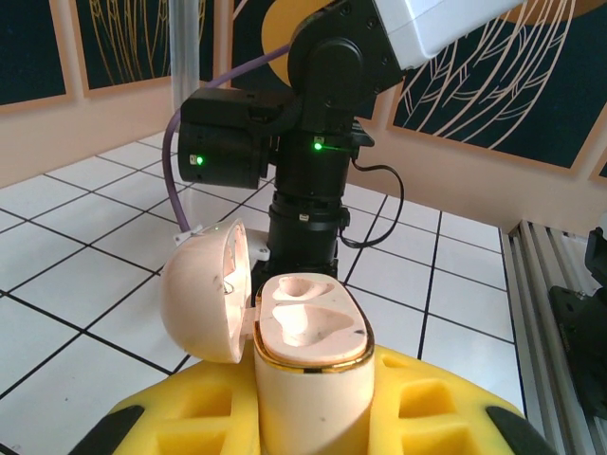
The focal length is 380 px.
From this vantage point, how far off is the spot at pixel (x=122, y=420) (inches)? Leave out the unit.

2.4

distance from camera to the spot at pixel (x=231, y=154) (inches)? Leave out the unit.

10.4

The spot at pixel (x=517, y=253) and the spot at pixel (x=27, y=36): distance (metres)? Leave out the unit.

0.794

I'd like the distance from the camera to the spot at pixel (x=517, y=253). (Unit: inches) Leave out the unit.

24.1

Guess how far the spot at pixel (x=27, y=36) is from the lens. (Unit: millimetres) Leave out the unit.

504

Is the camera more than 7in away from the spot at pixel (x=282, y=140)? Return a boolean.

true

